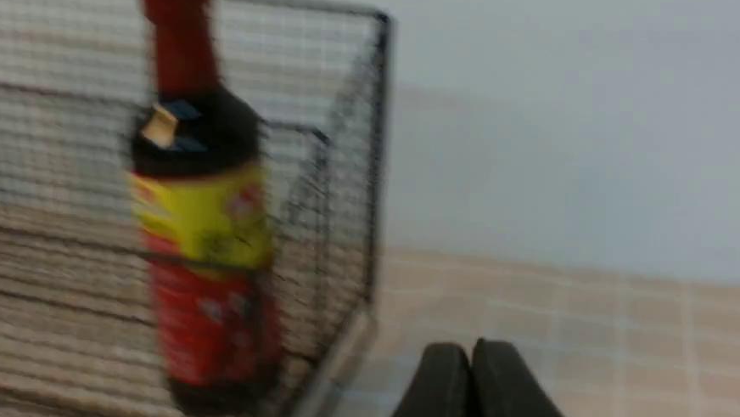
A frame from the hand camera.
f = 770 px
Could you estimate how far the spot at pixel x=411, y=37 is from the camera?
23.0 inches, roughly.
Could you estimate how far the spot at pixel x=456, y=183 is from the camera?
25.2 inches, roughly.
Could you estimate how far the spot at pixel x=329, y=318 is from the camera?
22.4 inches, roughly.
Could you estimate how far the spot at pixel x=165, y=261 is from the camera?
15.3 inches, roughly.
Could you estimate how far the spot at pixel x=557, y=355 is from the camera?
22.2 inches, roughly.
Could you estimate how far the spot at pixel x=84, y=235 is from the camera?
27.5 inches, roughly.
